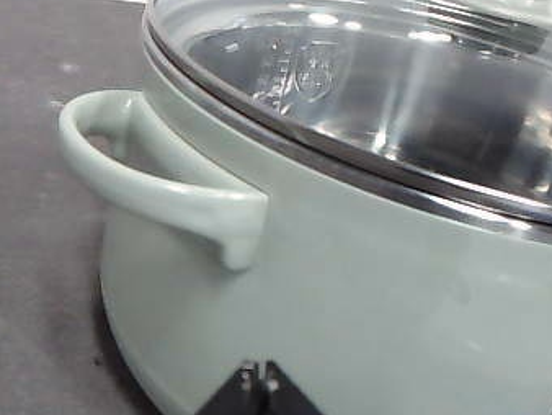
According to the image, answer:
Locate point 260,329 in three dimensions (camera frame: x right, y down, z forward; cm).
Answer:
(-0.5, 3.7, 22.1)

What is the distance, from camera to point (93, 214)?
400 millimetres

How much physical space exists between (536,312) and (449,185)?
0.140ft

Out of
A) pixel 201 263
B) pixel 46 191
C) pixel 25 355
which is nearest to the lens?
pixel 201 263

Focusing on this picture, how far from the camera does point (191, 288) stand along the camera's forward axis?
0.234 m

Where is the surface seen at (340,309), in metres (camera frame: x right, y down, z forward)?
(0.018, 0.029, 0.207)

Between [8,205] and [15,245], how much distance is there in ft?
0.126

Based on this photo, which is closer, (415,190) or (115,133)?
(415,190)

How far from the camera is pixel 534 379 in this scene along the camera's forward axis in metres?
0.205

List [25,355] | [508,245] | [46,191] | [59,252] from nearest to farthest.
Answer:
[508,245] < [25,355] < [59,252] < [46,191]

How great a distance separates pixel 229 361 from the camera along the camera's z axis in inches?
9.15

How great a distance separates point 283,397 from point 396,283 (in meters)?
0.092

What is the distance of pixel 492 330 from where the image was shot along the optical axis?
7.83 inches

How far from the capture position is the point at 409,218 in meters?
0.191

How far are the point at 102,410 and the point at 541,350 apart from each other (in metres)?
0.167

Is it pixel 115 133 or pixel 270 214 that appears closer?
pixel 270 214

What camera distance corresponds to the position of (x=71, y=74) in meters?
0.559

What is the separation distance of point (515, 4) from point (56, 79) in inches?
14.79

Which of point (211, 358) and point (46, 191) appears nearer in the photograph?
point (211, 358)

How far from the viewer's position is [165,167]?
22.4cm

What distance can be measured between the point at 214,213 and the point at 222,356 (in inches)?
2.16

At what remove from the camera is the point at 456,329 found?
0.200 m

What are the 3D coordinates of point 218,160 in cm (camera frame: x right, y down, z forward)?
(-1.7, -1.3, 21.4)
